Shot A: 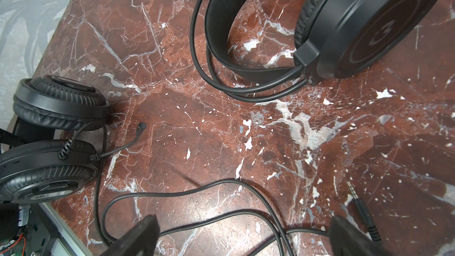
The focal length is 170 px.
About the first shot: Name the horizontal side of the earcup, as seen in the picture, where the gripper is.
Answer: Right.
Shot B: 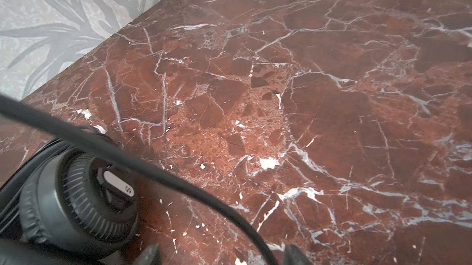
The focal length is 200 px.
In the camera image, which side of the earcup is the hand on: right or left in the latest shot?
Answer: Right.
